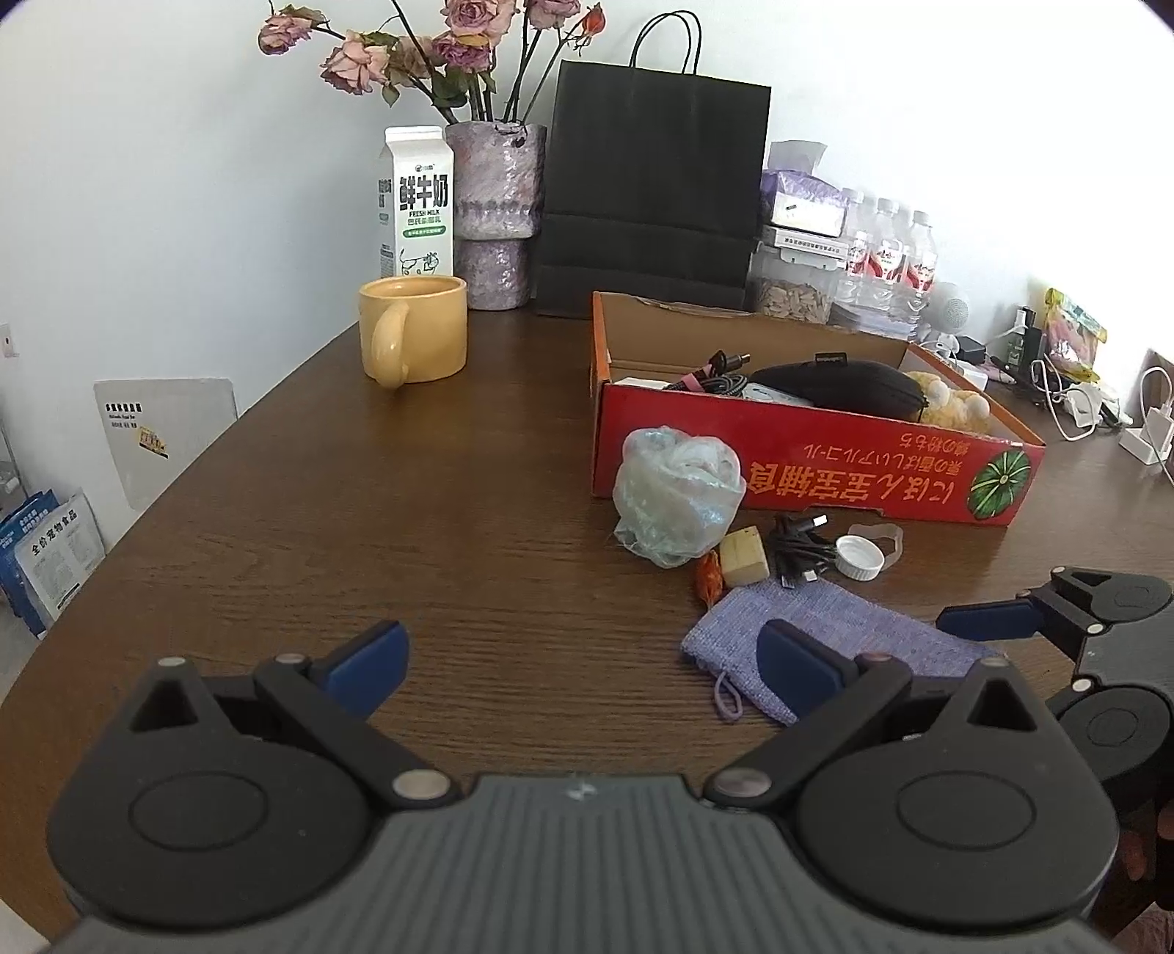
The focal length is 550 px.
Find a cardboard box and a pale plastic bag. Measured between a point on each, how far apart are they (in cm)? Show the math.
Cardboard box: pixel (800, 459), depth ≈ 29.5 cm
Pale plastic bag: pixel (679, 492), depth ≈ 24.3 cm
Offset in the image plane ≈ 8.3 cm
Depth offset = 29.5 - 24.3 = 5.2 cm
Total distance = √(offset in the image plane² + depth offset²) = √(8.3² + 5.2²) = 9.8 cm
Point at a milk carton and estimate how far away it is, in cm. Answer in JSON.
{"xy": [417, 157], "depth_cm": 50.2}
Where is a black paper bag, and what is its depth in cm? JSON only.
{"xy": [654, 160], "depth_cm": 55.5}
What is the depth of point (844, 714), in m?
0.072
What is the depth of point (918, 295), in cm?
66.8
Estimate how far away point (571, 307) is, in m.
0.650
